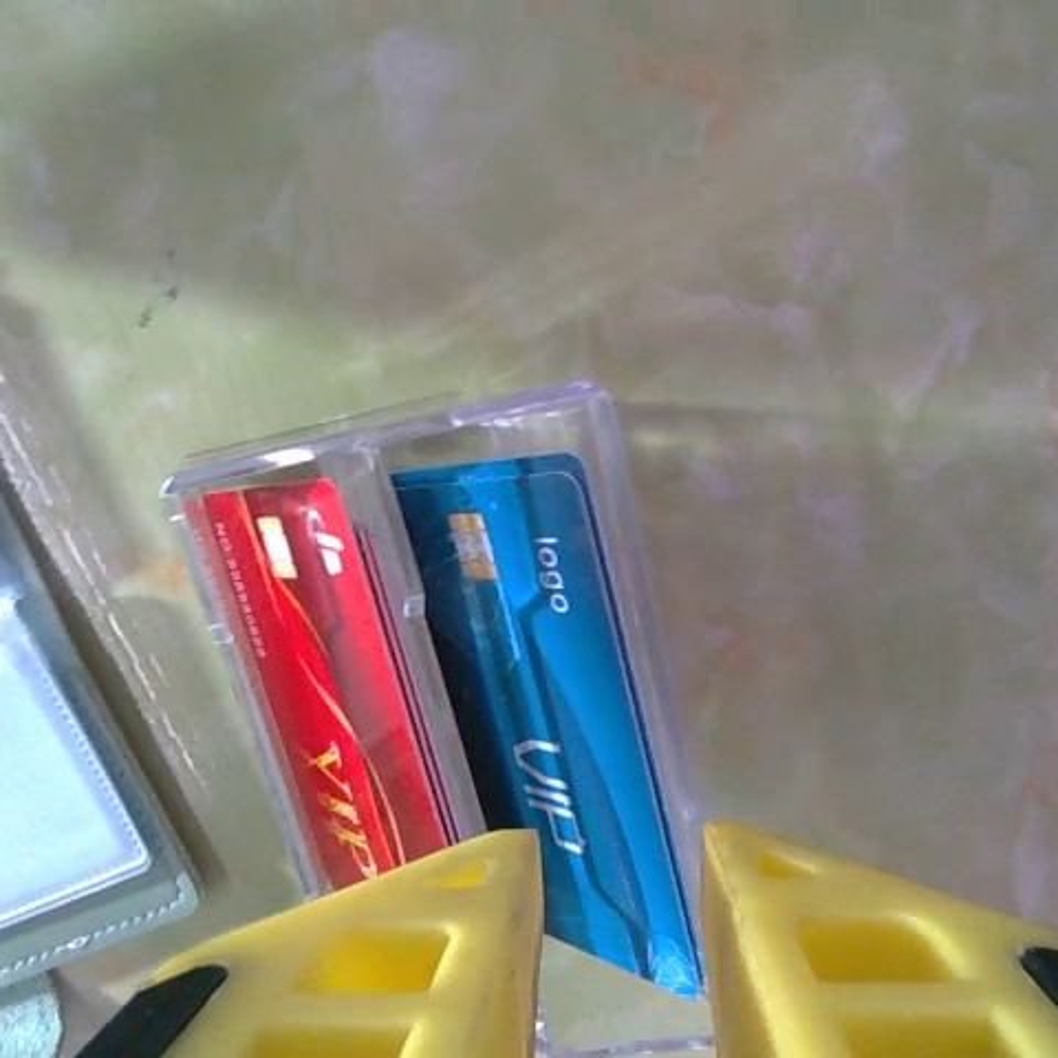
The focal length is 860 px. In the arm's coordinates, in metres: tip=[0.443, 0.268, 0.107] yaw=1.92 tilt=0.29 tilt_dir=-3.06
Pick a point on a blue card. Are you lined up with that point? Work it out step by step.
Blue card: pixel (527, 640)
Going straight down, the gripper lands at: (601, 743)
Gap right in the image ~ -0.010 m
Gap up in the image ~ 0.014 m
Image right, in the arm's axes = (cos(yaw), sin(yaw)) = (cos(1.92), sin(1.92)) = (-0.342, 0.940)
Image up, in the arm's axes = (-sin(yaw), cos(yaw)) = (-0.940, -0.342)
Move = gap right * image right + gap up * image up = -0.010 * (-0.342, 0.940) + 0.014 * (-0.940, -0.342) = (-0.010, -0.014) m
New position = tip + move = (0.443, 0.268) + (-0.010, -0.014) = (0.433, 0.254) m
Distance to move = sqrt((-0.010)**2 + (-0.014)**2) = 0.017 m
Lined up (within 0.02 m)? 0.017 < 0.02, so yes
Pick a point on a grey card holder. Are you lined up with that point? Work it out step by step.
Grey card holder: pixel (38, 858)
Going straight down, the gripper lands at: (601, 743)
Gap right in the image ~ -0.114 m
Gap up in the image ~ -0.039 m
Image right, in the arm's axes = (cos(yaw), sin(yaw)) = (cos(1.92), sin(1.92)) = (-0.342, 0.940)
Image up, in the arm's axes = (-sin(yaw), cos(yaw)) = (-0.940, -0.342)
Move = gap right * image right + gap up * image up = -0.114 * (-0.342, 0.940) + (-0.039) * (-0.940, -0.342) = (0.076, -0.094) m
New position = tip + move = (0.443, 0.268) + (0.076, -0.094) = (0.519, 0.174) m
Distance to move = sqrt(0.076**2 + (-0.094)**2) = 0.121 m
Lined up (within 0.02 m)? 0.121 >= 0.02, so no
